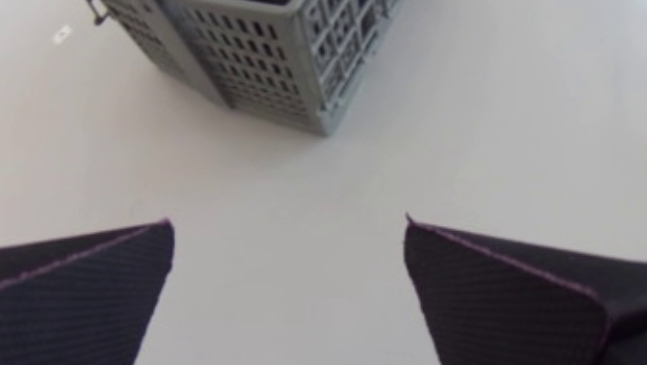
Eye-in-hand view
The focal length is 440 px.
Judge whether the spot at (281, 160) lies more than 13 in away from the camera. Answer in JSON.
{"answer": false}

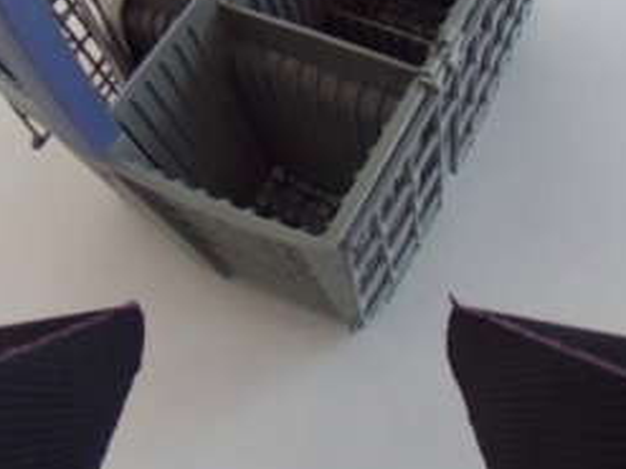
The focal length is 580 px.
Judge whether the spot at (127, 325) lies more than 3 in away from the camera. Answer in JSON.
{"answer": true}

